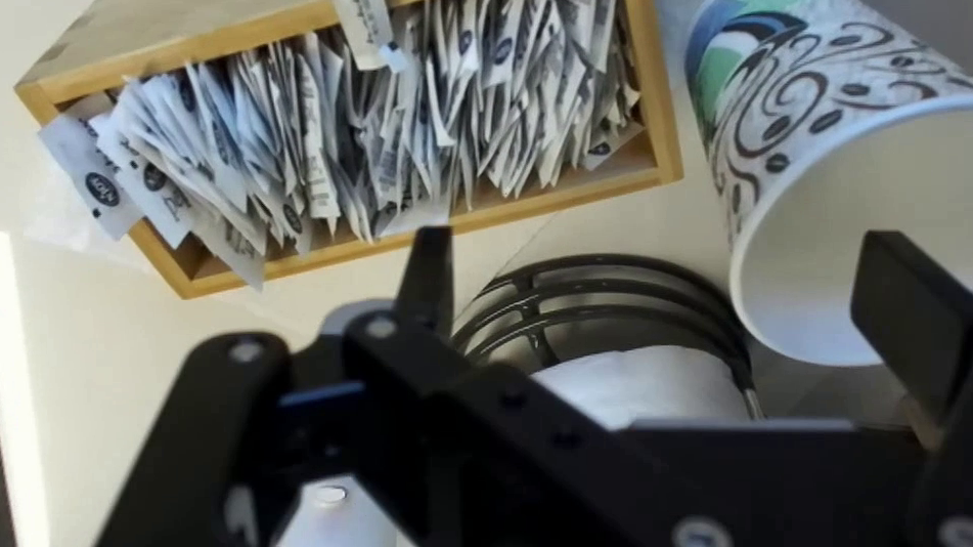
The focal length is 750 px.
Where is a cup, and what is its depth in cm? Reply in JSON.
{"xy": [861, 140], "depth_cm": 16.9}
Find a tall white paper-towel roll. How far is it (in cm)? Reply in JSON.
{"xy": [666, 381], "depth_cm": 30.1}
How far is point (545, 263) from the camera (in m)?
0.340
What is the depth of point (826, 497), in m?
0.084
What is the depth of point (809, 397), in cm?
41.8
